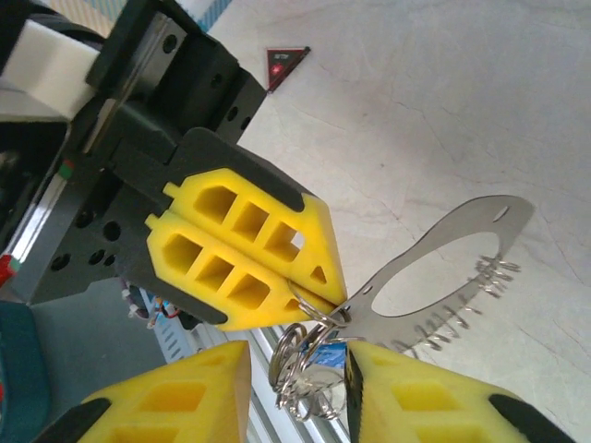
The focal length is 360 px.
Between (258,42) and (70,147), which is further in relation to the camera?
(258,42)

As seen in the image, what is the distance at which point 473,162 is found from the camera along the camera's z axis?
0.30m

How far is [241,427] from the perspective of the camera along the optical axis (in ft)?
0.27

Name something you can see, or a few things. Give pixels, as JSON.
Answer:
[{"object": "thin jagged silvery keyring", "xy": [494, 215]}]

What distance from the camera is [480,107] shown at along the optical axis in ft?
1.00

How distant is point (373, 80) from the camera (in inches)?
14.43

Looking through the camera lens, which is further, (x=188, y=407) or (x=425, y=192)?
(x=425, y=192)

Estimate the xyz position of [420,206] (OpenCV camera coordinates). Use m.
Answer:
(0.111, -0.014, 0.310)

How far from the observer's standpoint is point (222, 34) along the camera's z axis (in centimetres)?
52.3

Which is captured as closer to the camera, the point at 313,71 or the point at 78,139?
the point at 78,139

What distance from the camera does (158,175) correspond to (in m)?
0.11

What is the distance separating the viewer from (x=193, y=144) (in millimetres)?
105

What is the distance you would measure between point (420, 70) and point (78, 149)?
0.32 metres

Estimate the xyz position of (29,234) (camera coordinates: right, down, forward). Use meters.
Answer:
(-0.085, 0.004, 0.117)

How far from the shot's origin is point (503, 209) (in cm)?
27.4

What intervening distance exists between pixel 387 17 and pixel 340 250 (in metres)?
0.25

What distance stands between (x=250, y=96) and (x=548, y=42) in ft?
0.91

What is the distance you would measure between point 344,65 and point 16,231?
357 mm
